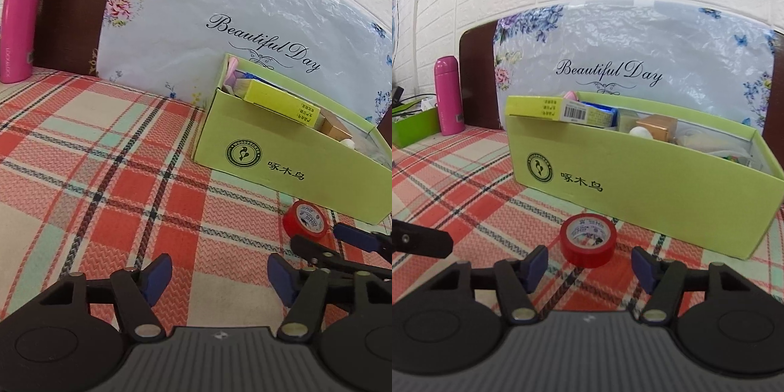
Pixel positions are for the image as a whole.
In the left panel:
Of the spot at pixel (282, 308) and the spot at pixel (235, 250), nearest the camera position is the spot at pixel (282, 308).
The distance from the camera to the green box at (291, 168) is 24.9 centimetres.
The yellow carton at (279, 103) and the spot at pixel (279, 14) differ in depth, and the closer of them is the yellow carton at (279, 103).
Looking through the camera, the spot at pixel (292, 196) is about 27.8 centimetres away.
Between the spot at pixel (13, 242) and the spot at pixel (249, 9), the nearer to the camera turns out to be the spot at pixel (13, 242).
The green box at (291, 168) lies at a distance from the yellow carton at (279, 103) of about 8.5 centimetres.
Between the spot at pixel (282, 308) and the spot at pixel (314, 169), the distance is 14.8 centimetres.
